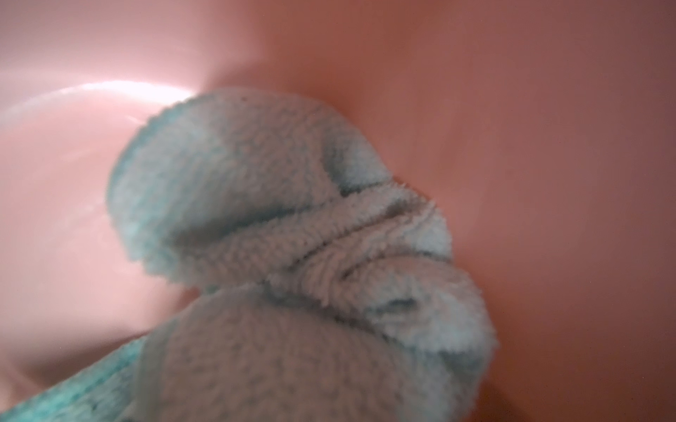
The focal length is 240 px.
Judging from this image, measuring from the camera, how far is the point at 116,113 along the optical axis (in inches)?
2.65

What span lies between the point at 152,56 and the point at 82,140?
3.3cm

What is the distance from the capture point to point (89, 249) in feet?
0.28

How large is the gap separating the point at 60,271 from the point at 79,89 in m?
0.06

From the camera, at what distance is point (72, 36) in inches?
2.09

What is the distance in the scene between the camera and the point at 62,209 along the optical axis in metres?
0.08

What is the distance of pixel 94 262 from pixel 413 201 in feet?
0.39

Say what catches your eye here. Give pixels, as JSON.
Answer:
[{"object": "pink inner wall", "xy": [549, 146]}, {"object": "bunched aqua cloth", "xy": [293, 233]}]

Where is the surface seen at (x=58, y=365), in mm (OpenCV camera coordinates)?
(-112, 61, 97)

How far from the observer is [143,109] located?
68 millimetres

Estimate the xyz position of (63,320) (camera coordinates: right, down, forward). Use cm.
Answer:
(-10.6, 4.2, 9.3)

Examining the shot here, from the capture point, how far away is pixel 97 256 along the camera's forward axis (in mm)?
87

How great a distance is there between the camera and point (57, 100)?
2.47 inches

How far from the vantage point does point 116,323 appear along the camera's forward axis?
3.92 inches

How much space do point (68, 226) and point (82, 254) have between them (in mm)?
11
